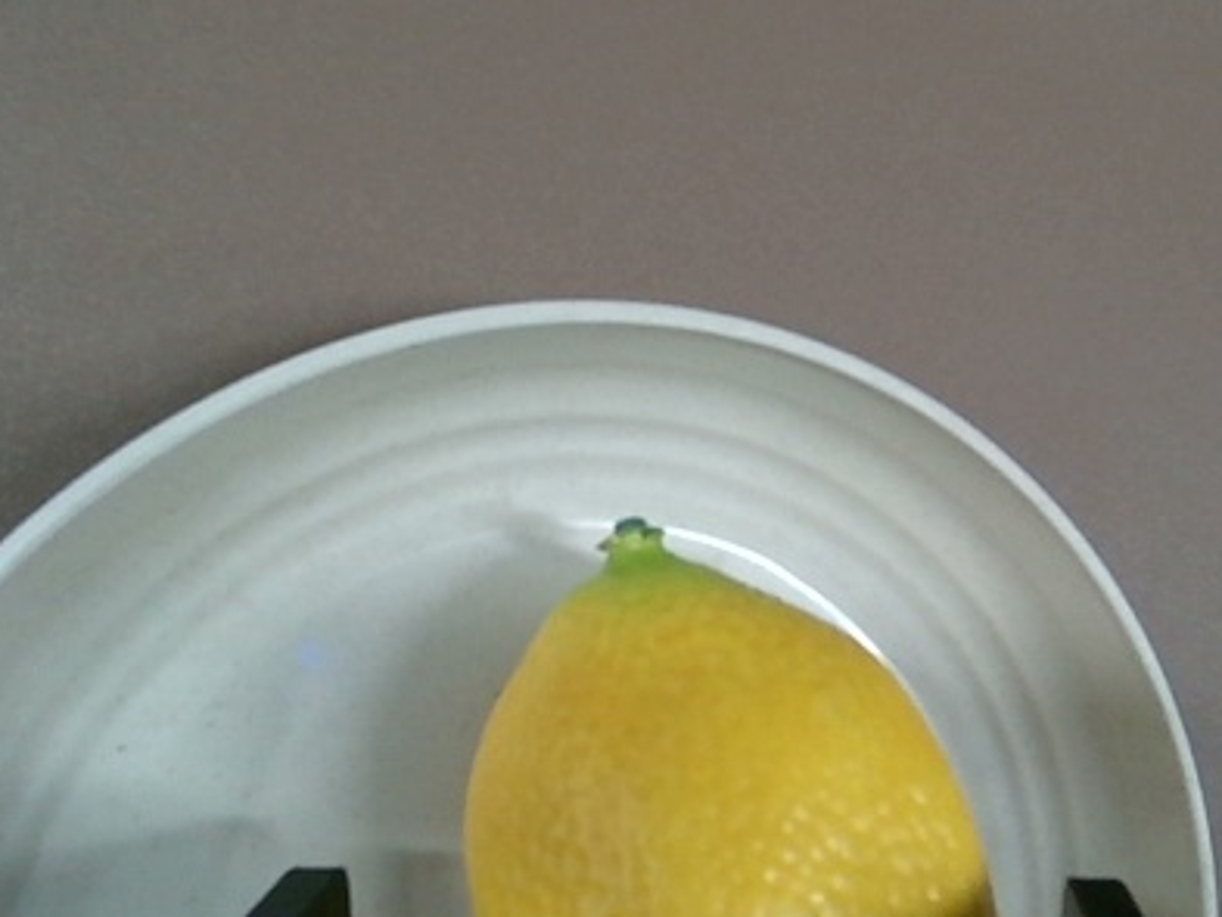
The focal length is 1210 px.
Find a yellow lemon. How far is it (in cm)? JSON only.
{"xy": [729, 871], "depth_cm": 12.2}
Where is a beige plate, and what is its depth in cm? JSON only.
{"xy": [185, 623], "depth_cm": 14.9}
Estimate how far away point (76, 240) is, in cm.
15.7
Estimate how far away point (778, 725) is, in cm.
13.0
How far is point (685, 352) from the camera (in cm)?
16.4
